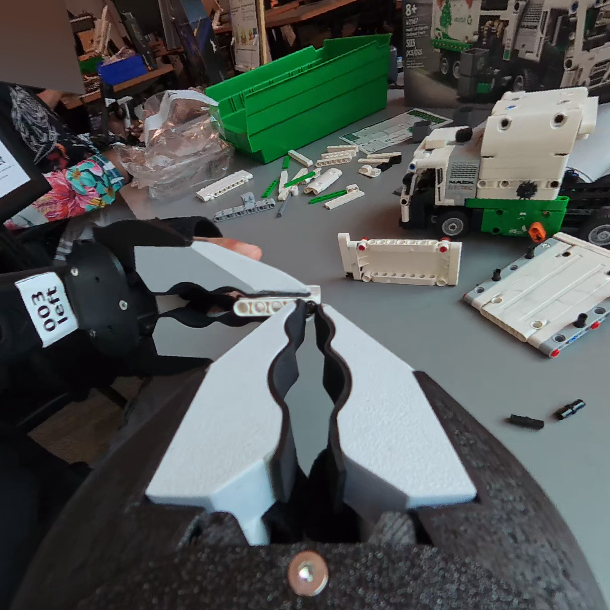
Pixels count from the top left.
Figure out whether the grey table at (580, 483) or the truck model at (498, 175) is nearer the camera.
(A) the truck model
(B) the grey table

B

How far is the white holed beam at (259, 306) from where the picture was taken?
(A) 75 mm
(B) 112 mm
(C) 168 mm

C

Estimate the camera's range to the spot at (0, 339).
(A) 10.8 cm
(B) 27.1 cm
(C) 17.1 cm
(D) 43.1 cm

C

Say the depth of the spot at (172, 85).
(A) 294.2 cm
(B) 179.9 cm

A

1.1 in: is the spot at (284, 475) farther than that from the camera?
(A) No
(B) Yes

B

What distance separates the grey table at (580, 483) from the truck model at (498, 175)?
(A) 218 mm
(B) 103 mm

A

